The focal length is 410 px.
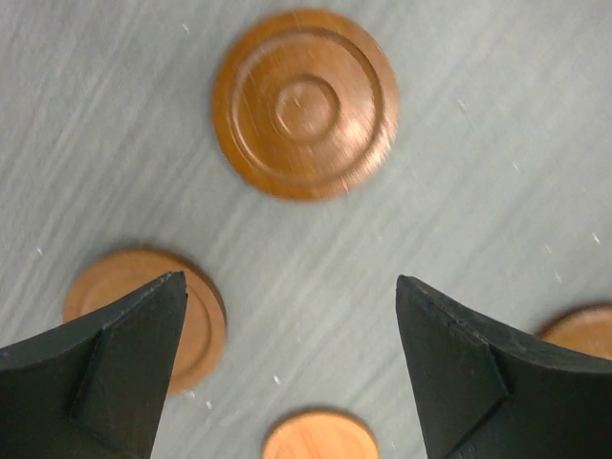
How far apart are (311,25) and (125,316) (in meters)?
0.20

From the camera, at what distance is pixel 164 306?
0.12 meters

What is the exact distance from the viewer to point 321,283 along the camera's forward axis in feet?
0.93

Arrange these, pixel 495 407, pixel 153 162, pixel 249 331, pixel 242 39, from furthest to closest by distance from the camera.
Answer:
pixel 249 331
pixel 153 162
pixel 242 39
pixel 495 407

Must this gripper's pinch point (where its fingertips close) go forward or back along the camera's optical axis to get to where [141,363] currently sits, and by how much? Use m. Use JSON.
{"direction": "back", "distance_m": 0.043}

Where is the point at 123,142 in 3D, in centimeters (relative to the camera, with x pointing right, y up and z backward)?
(-11.4, 5.4, -25.4)

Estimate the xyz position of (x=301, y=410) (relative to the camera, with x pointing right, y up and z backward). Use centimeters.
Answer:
(-0.3, -13.7, -31.0)

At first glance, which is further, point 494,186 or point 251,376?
point 251,376

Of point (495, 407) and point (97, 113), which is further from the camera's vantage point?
point (97, 113)

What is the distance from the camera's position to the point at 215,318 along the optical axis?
277 mm

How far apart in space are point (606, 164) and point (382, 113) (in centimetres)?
15.1

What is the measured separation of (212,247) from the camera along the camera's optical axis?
0.899 feet

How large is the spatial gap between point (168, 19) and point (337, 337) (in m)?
0.23

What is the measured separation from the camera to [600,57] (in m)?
0.25

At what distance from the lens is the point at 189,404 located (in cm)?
30.6

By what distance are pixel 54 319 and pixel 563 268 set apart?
356 millimetres

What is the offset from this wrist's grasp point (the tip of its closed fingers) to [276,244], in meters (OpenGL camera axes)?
(-0.013, 0.009, -0.126)

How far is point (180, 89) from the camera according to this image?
0.25m

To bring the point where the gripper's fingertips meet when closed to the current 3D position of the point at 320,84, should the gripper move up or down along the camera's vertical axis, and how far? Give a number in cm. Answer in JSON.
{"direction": "up", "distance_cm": 10.4}

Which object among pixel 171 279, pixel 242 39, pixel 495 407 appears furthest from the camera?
pixel 242 39

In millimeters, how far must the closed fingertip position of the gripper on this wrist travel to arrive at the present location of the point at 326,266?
132

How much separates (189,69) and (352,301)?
7.18 inches

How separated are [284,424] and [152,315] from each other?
0.23 m

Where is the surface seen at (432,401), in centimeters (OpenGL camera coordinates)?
(3.4, -4.6, -11.1)

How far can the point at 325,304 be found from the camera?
0.29m

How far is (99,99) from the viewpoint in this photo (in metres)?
0.25

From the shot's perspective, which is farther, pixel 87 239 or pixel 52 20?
pixel 87 239
